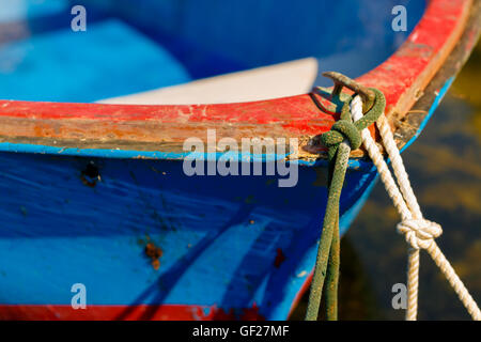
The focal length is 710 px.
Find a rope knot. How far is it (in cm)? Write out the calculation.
Location: (419, 232)
Opposite edges: (397, 228), (441, 233)
Span in the image = √((441 - 397)² + (233 - 228)²) = 44 px
True span ≈ 4.4 cm
Distance = focal length · true span / span in the image = 710 · 4.4 / 44 = 71.0 cm
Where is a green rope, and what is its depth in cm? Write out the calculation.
Location: (329, 233)
Opposite edges: (316, 319), (372, 88)
Span in the image = √((372 - 316)² + (319 - 88)²) = 238 px
True span ≈ 23.3 cm
Distance = focal length · true span / span in the image = 710 · 23.3 / 238 = 69.5 cm
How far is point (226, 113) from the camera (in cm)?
73.5
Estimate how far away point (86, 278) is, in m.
0.875
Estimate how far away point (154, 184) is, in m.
0.751
